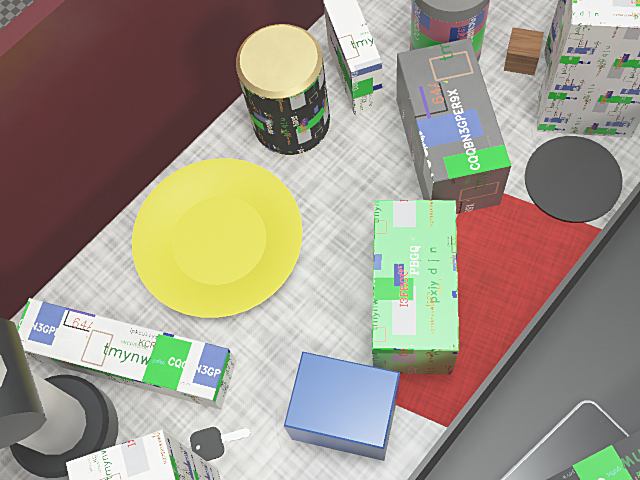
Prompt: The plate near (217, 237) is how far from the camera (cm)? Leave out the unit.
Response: 78.5

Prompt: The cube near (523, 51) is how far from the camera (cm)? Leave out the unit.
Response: 80.6

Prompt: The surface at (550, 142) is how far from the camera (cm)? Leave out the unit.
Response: 79.6

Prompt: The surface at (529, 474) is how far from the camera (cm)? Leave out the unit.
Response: 68.1

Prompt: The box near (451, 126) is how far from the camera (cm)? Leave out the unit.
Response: 72.6

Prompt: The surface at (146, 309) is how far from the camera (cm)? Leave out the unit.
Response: 76.9

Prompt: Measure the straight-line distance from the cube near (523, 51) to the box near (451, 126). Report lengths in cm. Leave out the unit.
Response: 13.9

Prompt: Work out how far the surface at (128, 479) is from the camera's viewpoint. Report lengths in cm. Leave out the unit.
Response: 52.4

